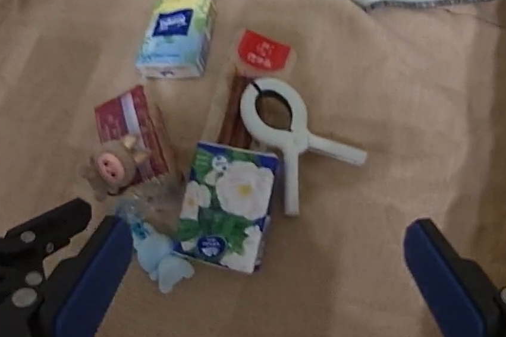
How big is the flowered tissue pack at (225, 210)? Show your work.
Real size ≈ 7.0 cm
Edge pixels: (214, 263), (239, 149)
Size in pixels = sqrt((239 - 214)^2 + (263 - 149)^2) = 117 px
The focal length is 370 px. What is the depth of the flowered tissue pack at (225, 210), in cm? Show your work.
Distance = focal length * real size / size in pixels = 370 * 7.0 / 117 = 22.1 cm
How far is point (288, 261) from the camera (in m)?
0.215
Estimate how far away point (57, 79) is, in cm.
30.4
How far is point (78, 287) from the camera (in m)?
0.073
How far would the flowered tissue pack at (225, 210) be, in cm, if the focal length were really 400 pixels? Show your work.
Distance = focal length * real size / size in pixels = 400 * 7.0 / 117 = 23.9 cm
